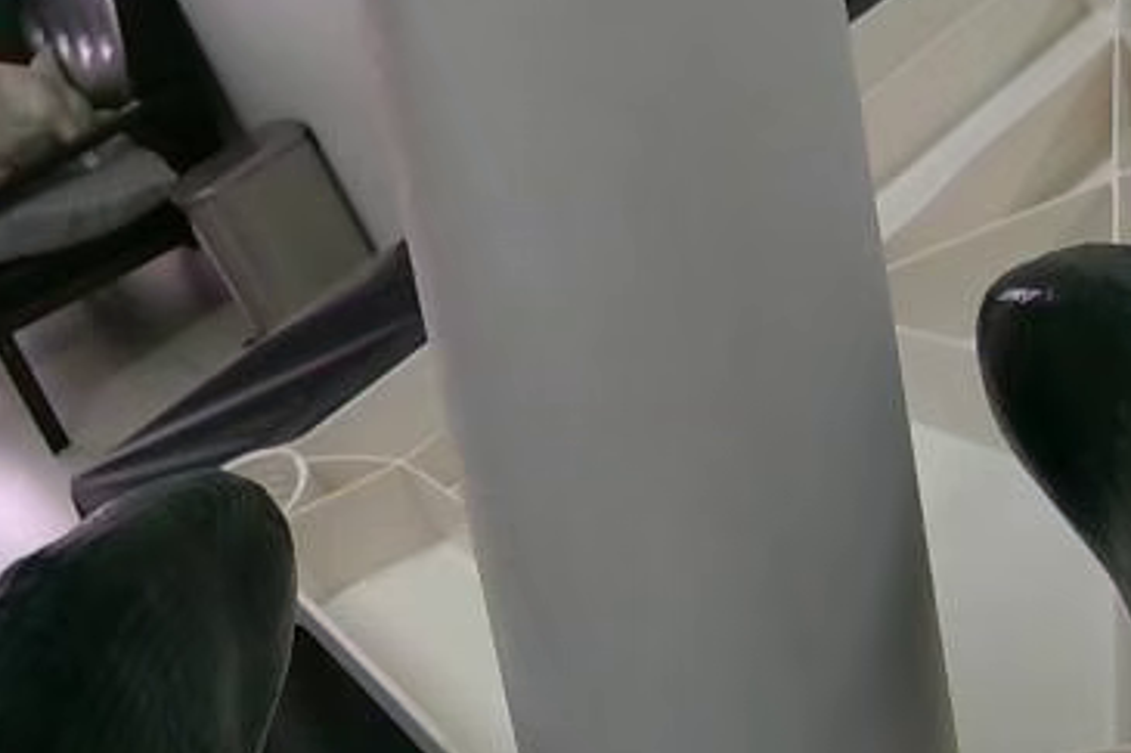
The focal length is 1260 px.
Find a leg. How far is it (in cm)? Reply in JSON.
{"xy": [670, 357], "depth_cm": 8.5}
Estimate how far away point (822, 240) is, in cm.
8.9
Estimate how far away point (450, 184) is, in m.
0.09
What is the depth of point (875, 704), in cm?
8.9
